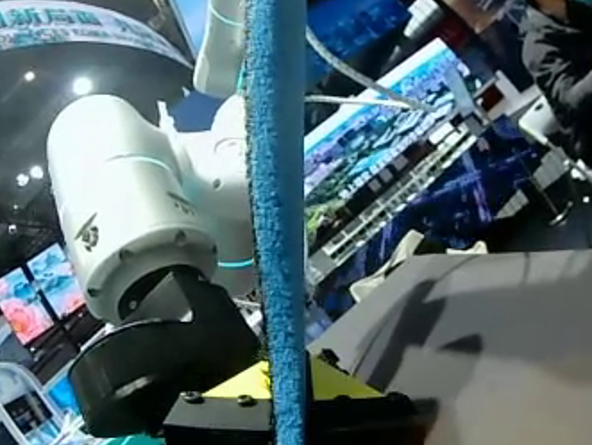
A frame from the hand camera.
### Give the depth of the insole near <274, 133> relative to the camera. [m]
0.063 meters.

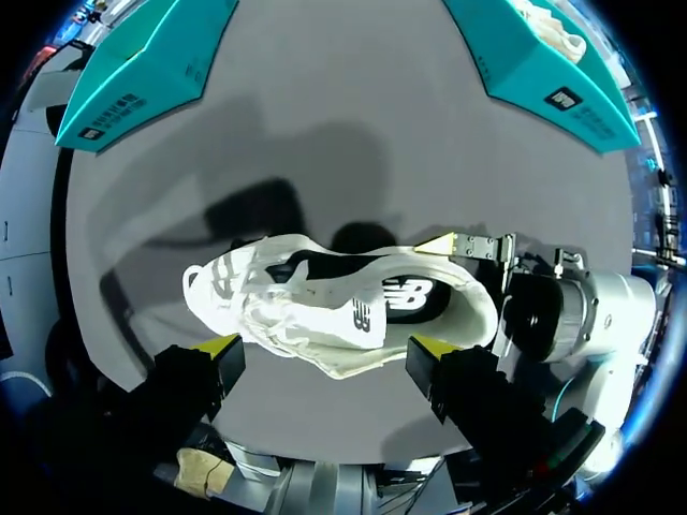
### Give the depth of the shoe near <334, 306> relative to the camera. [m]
0.156 meters.

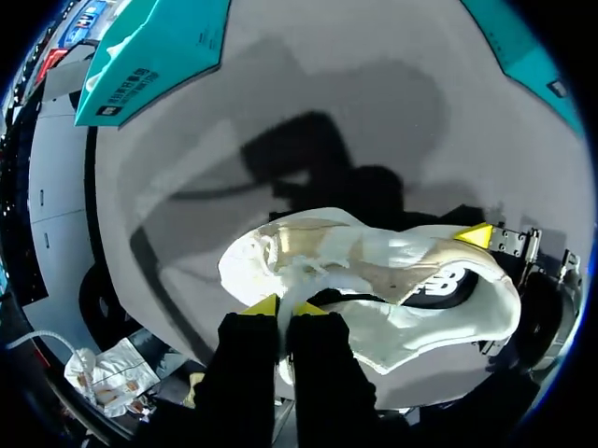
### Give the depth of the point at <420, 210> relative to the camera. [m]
0.170 meters.

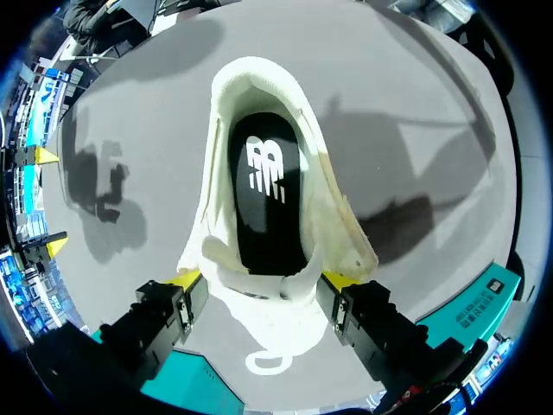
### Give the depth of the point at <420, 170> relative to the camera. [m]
0.178 meters.

